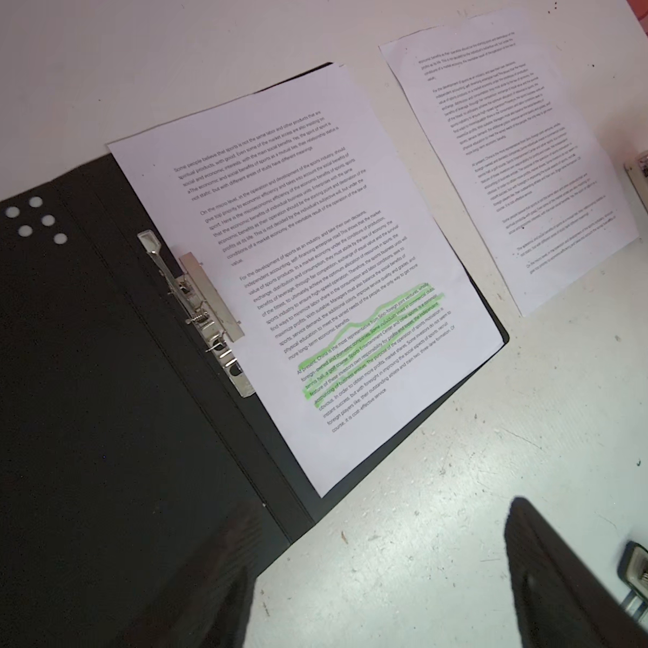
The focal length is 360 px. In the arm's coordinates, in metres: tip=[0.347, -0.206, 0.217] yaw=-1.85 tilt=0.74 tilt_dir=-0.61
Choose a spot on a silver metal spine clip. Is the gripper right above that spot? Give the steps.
Silver metal spine clip: at (210, 318)
Going straight down, the gripper lands at: (302, 449)
Error right in the picture: about -0.073 m
Error up in the picture: about 0.091 m
Picture right, in the arm's axes = (cos(yaw), sin(yaw)) = (cos(-1.85), sin(-1.85)) = (-0.276, -0.961)
Picture up, in the arm's axes = (-sin(yaw), cos(yaw)) = (0.961, -0.276)
Move = error right * picture right + error up * picture up = -0.073 * (-0.276, -0.961) + 0.091 * (0.961, -0.276) = (0.108, 0.045) m
Goal = tip + move = (0.347, -0.206) + (0.108, 0.045) = (0.455, -0.161) m
Distance to move = sqrt(0.108^2 + 0.045^2) = 0.117 m
Lined up (within 0.02 m)? 0.117 >= 0.02, so no
